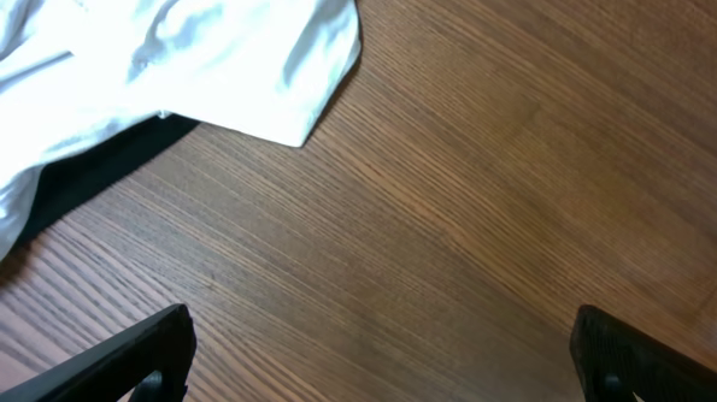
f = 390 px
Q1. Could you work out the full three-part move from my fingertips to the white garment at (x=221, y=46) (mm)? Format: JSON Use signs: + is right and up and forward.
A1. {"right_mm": -83, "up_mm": 49, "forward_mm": 137}

